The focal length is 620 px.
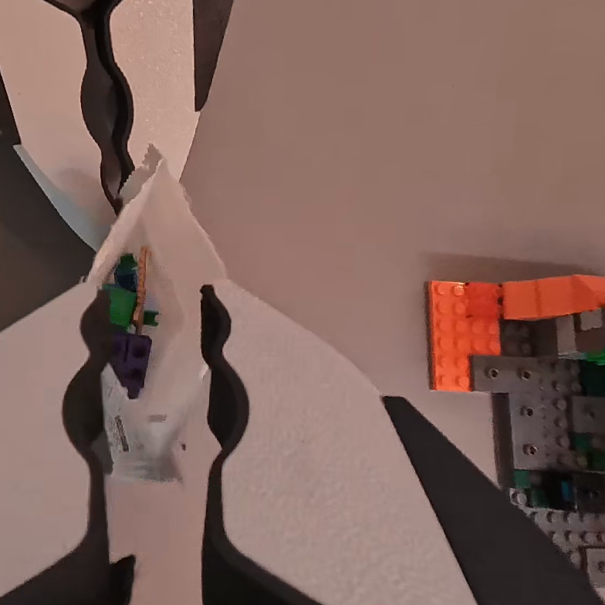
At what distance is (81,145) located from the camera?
0.185 m

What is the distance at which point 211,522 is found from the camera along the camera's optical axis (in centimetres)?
7.3

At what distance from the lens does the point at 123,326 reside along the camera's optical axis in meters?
0.149

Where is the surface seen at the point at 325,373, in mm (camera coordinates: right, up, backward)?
(2, -12, -103)

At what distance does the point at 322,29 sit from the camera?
11.99 inches

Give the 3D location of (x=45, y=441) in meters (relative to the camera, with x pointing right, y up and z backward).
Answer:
(-0.036, -0.020, -0.079)

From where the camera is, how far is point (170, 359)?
0.152m

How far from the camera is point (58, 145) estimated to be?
182 mm

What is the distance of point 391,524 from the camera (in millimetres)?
78

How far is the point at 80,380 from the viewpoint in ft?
0.302

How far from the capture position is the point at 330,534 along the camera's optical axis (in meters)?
0.075
